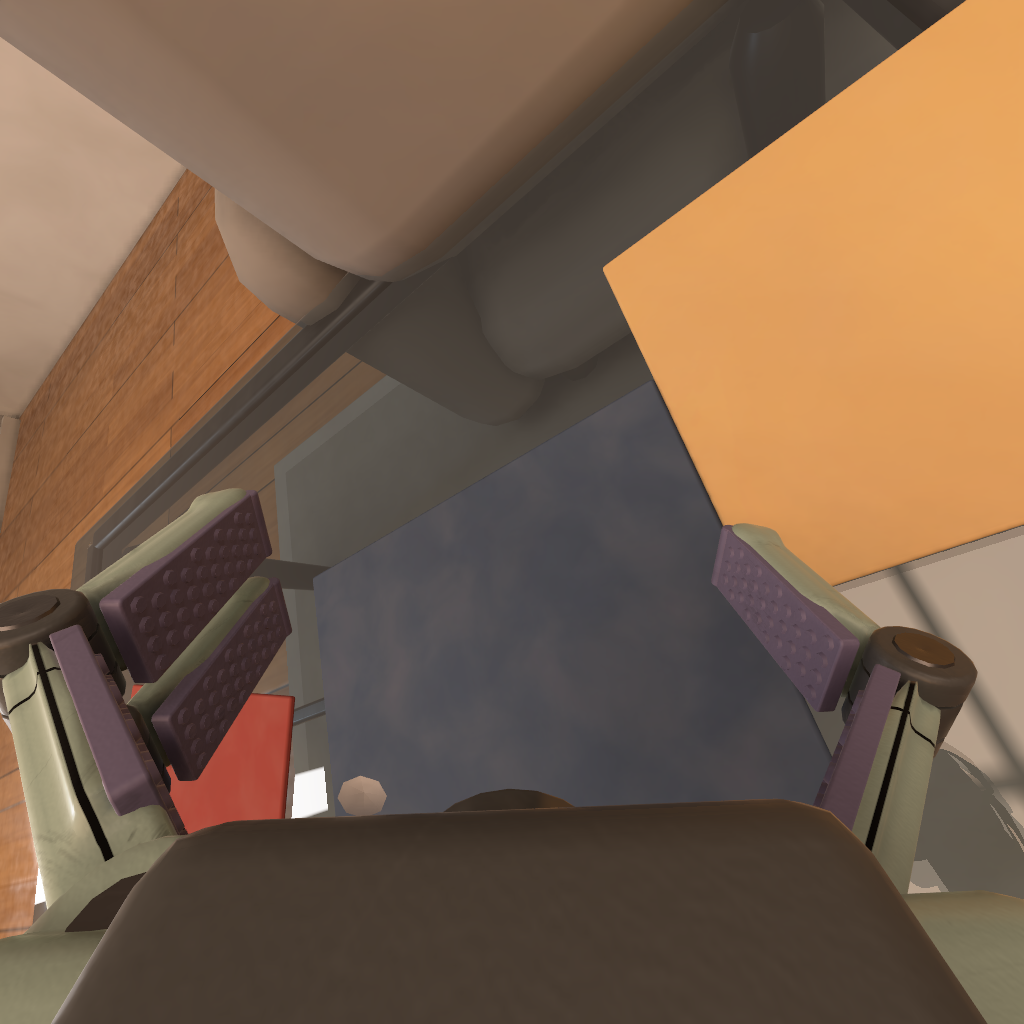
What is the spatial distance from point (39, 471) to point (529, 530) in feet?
11.640

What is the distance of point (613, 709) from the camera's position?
0.714 ft

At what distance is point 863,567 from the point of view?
17.7 cm

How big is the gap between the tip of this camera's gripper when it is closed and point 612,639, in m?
0.115

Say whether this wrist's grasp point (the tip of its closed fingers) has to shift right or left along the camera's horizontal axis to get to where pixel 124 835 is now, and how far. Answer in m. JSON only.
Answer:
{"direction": "left", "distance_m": 0.036}

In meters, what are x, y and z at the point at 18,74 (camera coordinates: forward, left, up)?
(1.830, 1.884, 1.670)

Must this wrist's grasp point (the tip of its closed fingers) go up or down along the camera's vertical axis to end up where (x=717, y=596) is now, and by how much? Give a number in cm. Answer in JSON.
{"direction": "down", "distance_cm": 2.3}

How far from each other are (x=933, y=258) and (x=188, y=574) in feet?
0.873

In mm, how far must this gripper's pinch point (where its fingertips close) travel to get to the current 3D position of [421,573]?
179

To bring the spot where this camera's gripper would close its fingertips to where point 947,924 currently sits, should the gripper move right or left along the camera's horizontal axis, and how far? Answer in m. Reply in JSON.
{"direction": "right", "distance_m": 0.035}

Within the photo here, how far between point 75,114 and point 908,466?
3098mm

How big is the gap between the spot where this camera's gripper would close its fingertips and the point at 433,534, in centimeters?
17.6

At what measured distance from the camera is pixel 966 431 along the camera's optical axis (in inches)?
6.63

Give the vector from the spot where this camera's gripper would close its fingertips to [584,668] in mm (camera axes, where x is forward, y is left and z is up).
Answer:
(97, -38, -62)

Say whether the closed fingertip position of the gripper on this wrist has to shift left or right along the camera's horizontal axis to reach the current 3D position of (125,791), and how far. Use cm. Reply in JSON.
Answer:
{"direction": "left", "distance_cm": 3.6}

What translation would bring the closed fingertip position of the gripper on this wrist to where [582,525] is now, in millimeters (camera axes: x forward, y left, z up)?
(113, -40, 6)

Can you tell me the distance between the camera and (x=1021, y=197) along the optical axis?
0.173m

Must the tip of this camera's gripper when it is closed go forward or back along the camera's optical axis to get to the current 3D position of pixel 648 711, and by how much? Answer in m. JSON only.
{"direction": "forward", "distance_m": 0.077}

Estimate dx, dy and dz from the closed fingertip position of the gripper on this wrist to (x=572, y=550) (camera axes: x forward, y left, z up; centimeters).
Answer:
(11.3, -3.4, -0.7)

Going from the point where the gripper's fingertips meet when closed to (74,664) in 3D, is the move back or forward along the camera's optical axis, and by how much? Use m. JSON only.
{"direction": "back", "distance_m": 0.068}
